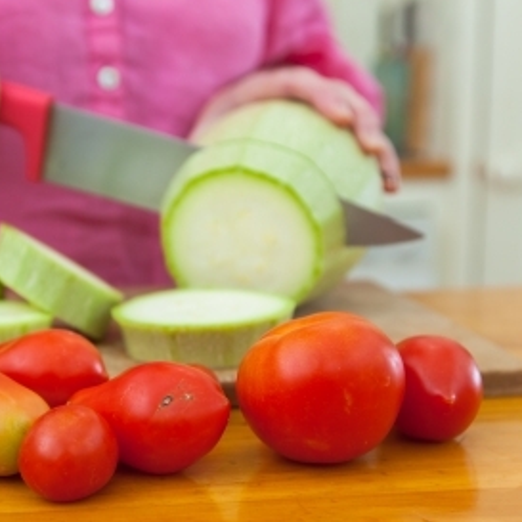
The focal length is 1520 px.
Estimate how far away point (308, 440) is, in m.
0.64
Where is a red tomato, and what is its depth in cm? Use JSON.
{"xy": [322, 387], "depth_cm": 63.3}
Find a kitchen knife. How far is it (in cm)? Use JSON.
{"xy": [130, 159], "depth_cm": 90.8}
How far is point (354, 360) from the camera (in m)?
0.63
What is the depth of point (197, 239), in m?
0.88
